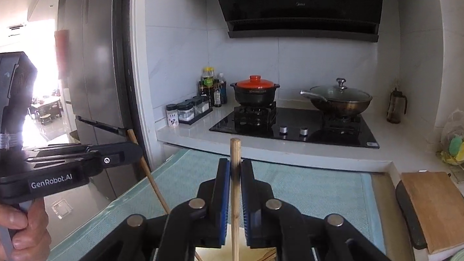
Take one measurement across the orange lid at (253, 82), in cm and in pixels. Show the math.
True span ≈ 17.5 cm
Endpoints: (237, 82), (272, 82)
Span in the image = 272 − 237 = 35 px
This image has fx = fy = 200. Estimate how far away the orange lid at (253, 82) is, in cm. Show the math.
Depth = focal length × true span / span in the image = 200 × 17.5 / 35 = 100.0 cm
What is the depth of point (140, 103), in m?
0.828
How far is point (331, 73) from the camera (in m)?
1.067
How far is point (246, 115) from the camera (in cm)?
98.8
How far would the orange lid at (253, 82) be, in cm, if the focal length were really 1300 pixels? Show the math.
Depth = focal length × true span / span in the image = 1300 × 17.5 / 35 = 650.0 cm
